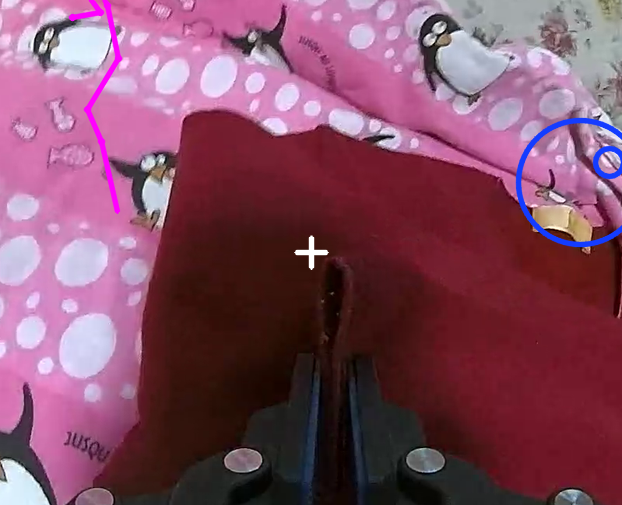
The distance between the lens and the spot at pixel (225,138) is 7 inches.
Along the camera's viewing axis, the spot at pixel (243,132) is 7 inches out.
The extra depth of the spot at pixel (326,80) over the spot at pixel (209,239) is 4 inches.
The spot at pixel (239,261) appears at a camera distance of 6 inches.
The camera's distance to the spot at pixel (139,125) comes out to 8 inches.
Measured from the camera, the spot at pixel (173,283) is 6 inches away.
